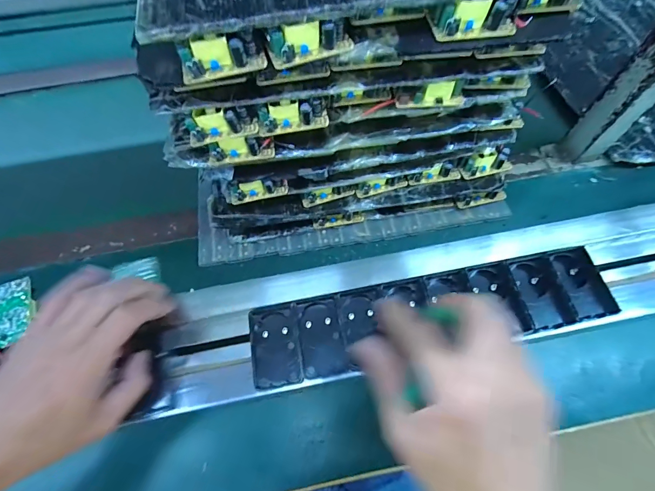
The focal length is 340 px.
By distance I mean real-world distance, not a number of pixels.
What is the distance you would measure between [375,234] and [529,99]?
1.096 feet

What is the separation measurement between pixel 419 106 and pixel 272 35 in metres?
0.146

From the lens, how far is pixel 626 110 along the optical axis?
39.2cm

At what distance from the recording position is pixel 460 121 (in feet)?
1.130

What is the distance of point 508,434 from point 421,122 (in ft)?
0.930

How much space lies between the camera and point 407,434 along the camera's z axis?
0.710 feet

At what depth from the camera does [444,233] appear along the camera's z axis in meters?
0.431

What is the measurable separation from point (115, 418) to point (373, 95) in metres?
0.354

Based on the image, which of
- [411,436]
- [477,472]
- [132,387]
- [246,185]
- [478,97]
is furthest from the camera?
[246,185]

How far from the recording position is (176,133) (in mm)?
319

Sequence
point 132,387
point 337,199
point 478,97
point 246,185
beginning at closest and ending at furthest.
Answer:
point 132,387 → point 478,97 → point 246,185 → point 337,199

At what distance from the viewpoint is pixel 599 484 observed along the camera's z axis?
41.4 cm

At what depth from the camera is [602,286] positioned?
0.325 metres

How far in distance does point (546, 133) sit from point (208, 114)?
0.465 meters

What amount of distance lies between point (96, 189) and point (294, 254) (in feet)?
1.208

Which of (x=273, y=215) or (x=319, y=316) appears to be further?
(x=273, y=215)

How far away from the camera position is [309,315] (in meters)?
0.330

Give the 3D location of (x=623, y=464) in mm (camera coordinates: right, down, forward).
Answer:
(348, 258, 397)

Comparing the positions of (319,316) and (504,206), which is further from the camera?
(504,206)

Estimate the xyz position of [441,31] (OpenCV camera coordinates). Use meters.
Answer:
(0.089, -0.168, 0.264)

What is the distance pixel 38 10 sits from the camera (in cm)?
77.2

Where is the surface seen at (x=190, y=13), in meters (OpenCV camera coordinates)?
(-0.095, -0.162, 0.233)

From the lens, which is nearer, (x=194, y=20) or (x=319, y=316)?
(x=194, y=20)
